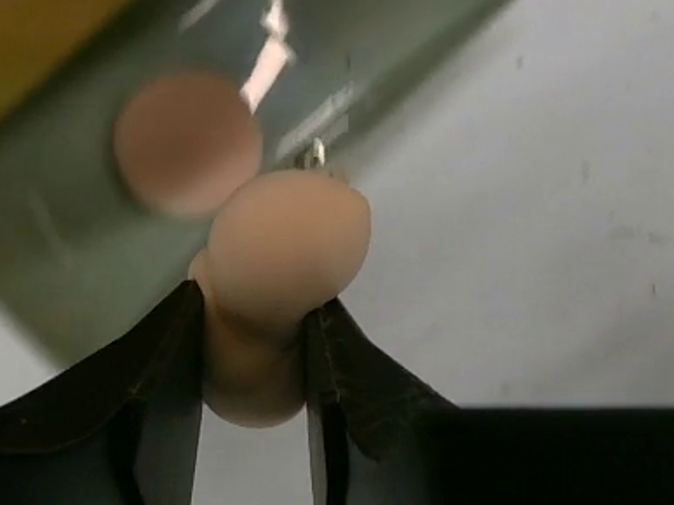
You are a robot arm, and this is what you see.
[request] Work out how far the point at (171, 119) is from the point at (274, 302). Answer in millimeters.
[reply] 158 mm
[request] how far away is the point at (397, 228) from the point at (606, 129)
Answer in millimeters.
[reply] 123 mm
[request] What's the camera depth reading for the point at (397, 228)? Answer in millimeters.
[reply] 329 mm
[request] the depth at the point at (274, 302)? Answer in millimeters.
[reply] 126 mm
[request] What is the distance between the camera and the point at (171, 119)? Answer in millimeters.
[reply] 261 mm
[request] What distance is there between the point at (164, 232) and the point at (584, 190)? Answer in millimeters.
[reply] 211 mm
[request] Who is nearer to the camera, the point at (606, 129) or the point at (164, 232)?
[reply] The point at (164, 232)
